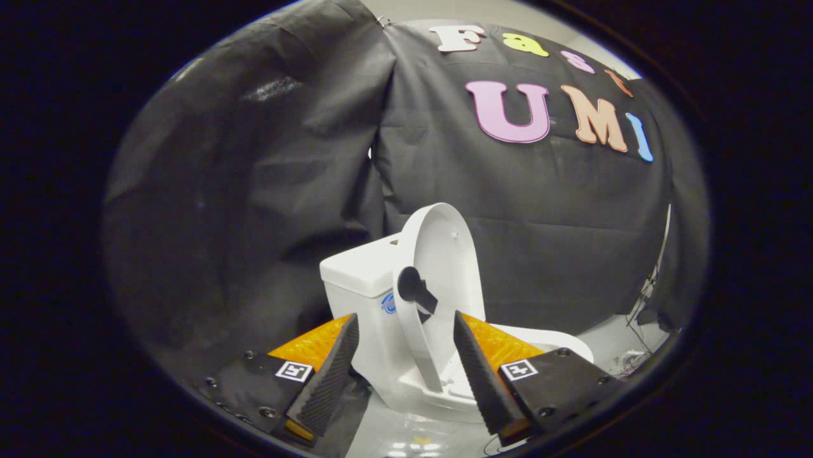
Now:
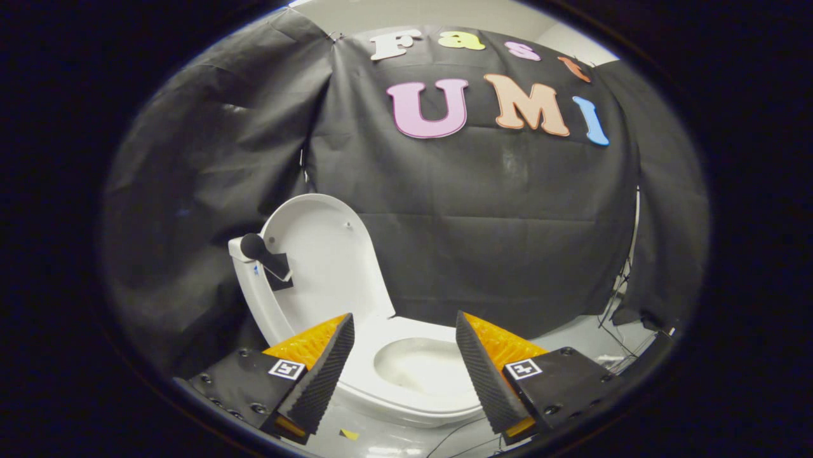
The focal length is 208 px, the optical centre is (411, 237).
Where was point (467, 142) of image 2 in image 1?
[547, 150]
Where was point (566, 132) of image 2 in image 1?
[625, 148]
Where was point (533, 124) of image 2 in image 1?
[603, 140]
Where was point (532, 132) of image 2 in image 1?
[601, 147]
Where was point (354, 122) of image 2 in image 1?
[431, 116]
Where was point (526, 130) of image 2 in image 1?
[597, 144]
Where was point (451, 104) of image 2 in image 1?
[534, 110]
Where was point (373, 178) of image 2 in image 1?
[457, 179]
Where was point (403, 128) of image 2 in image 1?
[487, 129]
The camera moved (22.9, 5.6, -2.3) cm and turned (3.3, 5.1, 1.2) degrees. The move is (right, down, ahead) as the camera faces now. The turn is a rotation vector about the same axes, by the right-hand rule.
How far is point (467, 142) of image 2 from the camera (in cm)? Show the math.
In image 1: (547, 150)
Lens distortion: too large to triangulate
Estimated depth ~ 63.2 cm
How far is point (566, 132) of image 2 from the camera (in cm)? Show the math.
In image 1: (625, 148)
Lens distortion: too large to triangulate
Estimated depth ~ 53.5 cm
